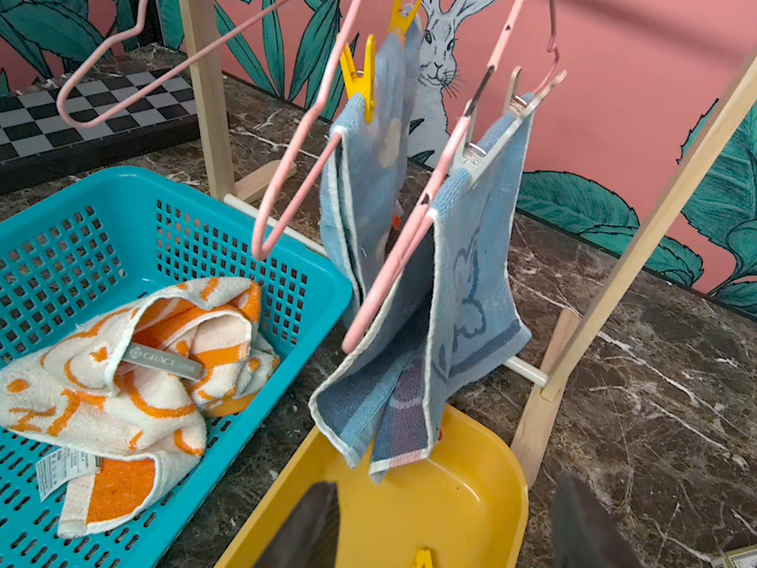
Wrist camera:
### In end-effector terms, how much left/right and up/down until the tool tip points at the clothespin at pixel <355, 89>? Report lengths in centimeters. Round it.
left: 6, up: 3

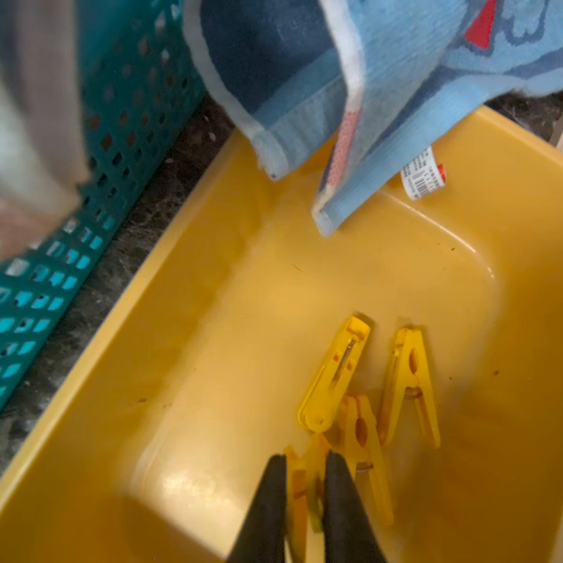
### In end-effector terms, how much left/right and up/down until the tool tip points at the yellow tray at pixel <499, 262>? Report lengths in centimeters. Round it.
right: 11, up: 2

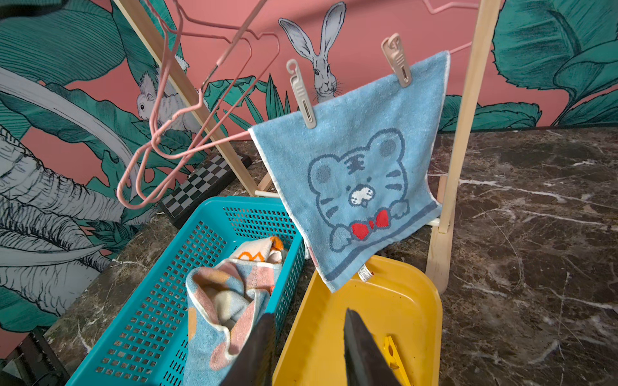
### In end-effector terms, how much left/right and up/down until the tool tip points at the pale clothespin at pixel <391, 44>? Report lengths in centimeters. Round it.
right: 9, up: 12

